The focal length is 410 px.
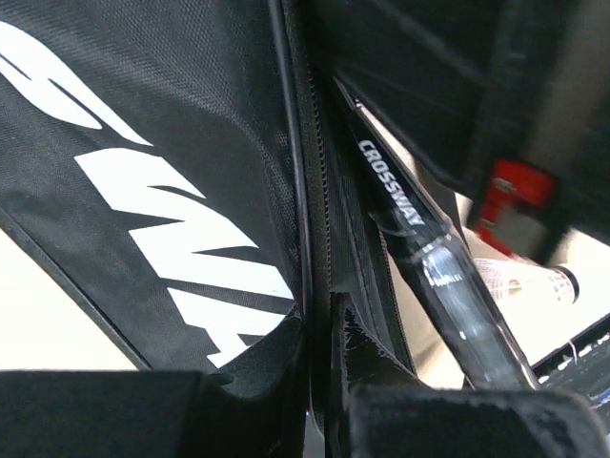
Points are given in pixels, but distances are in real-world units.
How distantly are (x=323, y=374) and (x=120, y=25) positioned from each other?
0.453 feet

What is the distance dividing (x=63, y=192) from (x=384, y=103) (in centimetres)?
15.9

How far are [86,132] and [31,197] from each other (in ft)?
0.13

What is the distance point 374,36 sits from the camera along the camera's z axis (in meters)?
0.09

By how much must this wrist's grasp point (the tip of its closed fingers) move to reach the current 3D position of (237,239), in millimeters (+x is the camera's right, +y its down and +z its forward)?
(-42, -21, 60)

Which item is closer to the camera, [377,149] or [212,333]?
[377,149]

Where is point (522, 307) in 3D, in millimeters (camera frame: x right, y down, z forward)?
(146, 53, 258)

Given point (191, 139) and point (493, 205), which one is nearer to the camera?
point (493, 205)

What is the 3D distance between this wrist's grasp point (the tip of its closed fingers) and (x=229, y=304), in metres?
0.09

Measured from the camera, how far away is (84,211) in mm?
195

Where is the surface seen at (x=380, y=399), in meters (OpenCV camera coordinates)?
(0.006, 0.014, 0.033)

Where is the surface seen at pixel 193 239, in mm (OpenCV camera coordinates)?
(-53, 5, 206)

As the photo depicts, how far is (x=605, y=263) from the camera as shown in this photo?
9.96 inches

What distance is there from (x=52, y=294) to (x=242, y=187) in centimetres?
10.9

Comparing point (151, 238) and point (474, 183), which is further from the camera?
point (151, 238)

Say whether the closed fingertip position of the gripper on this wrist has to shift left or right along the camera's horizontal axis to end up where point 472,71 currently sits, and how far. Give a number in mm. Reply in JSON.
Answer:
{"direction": "right", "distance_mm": 18}

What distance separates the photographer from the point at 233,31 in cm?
15.1

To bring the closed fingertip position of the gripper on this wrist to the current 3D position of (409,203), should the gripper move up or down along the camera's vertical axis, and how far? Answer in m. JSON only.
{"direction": "up", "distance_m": 0.034}

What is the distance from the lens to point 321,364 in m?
0.11

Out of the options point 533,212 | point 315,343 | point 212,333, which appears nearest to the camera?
point 533,212

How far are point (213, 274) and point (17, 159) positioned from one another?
9.4 centimetres

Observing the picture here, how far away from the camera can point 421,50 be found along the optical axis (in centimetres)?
7.4

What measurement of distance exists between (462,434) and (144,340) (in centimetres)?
22.6

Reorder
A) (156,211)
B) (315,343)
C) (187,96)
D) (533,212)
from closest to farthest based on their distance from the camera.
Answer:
(533,212) → (315,343) → (187,96) → (156,211)

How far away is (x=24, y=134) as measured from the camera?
0.585ft

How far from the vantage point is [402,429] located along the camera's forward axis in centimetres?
3.1

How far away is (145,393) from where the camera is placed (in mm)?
35
